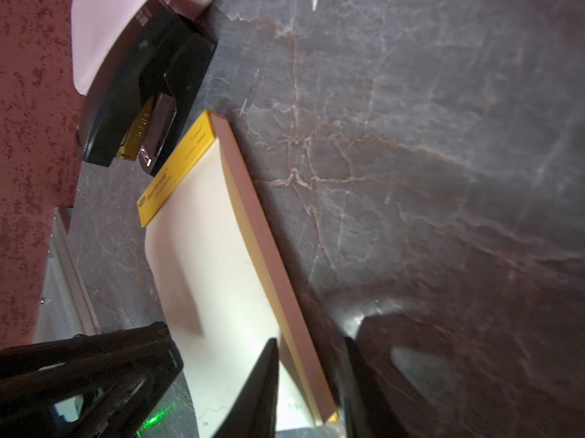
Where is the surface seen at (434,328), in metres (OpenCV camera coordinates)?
(0.048, 0.034, 0.081)

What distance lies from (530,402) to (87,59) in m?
0.306

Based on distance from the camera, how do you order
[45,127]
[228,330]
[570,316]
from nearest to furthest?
[570,316] < [228,330] < [45,127]

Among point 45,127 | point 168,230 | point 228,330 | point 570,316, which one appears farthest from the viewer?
point 45,127

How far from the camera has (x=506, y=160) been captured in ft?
0.224

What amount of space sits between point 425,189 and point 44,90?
1.385ft

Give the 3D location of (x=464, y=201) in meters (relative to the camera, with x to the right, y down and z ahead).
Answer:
(0.055, -0.005, 0.075)

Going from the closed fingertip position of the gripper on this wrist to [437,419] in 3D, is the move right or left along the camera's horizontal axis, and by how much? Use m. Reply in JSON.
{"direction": "right", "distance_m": 0.043}

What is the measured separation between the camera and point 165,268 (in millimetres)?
157

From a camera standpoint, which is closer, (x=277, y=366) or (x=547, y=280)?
(x=547, y=280)

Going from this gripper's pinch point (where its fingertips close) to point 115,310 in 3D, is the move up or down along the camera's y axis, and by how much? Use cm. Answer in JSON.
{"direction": "down", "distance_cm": 3.4}

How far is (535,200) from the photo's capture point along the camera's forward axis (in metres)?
0.065

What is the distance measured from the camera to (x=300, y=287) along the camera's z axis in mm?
115

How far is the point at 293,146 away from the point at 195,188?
60mm

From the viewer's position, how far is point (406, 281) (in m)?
0.086

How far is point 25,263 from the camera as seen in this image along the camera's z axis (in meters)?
0.394

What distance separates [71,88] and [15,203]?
16.4 cm

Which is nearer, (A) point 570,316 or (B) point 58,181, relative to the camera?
(A) point 570,316

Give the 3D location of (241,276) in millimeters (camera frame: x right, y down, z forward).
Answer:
(-23, 24, 114)

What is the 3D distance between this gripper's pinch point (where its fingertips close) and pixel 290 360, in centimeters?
0.8

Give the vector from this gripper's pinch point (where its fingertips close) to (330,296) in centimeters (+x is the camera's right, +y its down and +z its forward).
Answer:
(1.0, -1.8, 0.9)

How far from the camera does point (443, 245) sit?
79mm

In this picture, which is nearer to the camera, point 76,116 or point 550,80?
point 550,80

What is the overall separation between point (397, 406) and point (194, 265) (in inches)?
4.36

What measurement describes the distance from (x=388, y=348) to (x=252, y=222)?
74mm

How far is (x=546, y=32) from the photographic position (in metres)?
0.062

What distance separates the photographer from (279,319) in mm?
102
